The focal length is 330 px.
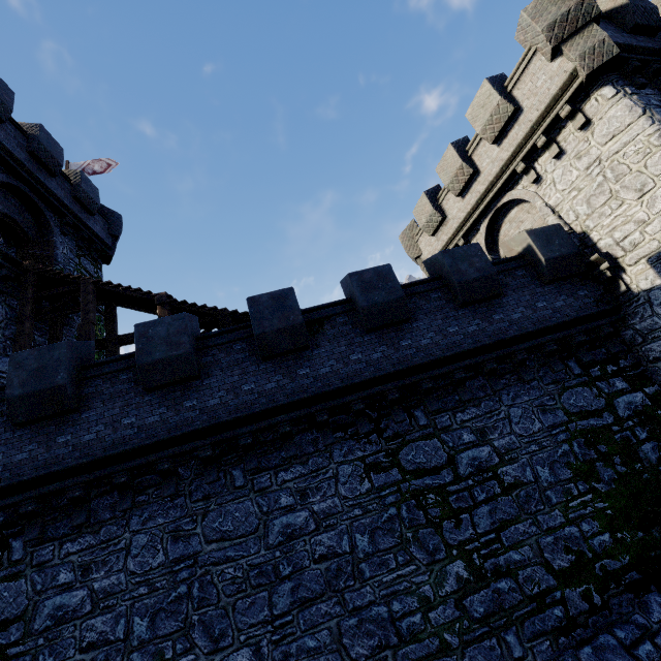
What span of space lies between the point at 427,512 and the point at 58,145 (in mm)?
21461

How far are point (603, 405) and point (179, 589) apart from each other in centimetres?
1182

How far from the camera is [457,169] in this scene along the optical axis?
46.4 feet

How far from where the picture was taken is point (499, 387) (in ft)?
30.3

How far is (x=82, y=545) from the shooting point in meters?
7.55

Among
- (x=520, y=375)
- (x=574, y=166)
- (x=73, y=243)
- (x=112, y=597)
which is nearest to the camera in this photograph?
(x=112, y=597)

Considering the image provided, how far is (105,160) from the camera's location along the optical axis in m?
20.4

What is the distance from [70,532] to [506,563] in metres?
10.1

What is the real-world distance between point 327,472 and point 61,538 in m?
6.28

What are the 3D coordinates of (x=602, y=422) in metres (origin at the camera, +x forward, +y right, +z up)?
(9.15, 7.53, -2.56)

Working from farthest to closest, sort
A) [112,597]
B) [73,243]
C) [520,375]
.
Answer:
1. [73,243]
2. [520,375]
3. [112,597]

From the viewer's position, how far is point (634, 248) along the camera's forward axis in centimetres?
961

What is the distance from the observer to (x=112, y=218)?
19.4 meters

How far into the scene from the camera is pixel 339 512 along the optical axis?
8008 mm

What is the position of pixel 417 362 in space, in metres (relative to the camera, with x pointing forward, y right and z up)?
(9.11, 2.41, -0.87)

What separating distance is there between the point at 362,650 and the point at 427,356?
6.73 m

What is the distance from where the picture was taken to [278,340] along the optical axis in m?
8.87

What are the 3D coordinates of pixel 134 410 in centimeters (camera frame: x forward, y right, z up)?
(835, -495, -202)

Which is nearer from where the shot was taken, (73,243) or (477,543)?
(477,543)

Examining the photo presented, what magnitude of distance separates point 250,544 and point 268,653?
6.55 feet

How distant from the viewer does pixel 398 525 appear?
26.1ft

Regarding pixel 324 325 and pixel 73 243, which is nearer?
pixel 324 325
